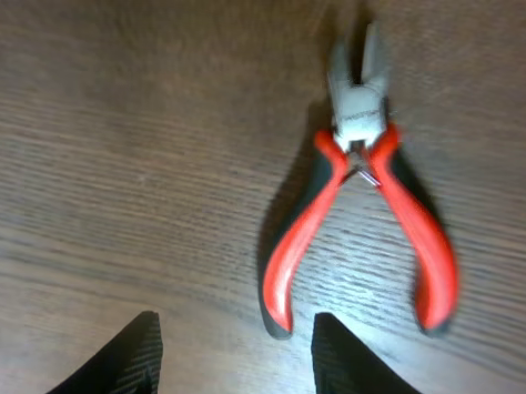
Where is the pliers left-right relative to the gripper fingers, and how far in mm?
Right by 38 mm.
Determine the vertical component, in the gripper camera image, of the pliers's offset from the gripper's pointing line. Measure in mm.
Up by 45 mm.
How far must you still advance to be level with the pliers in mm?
31 mm.
